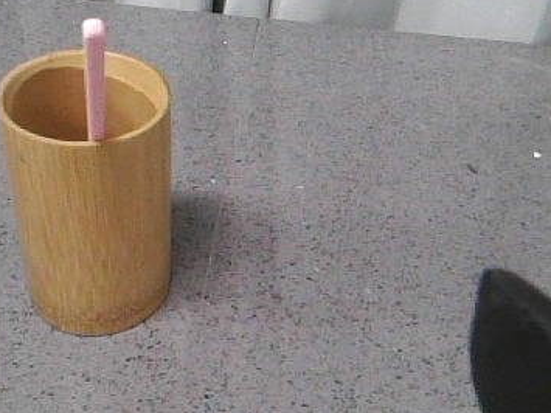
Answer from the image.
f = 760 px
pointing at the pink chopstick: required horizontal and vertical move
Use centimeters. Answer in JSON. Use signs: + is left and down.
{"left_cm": 4.8, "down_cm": -1.0}
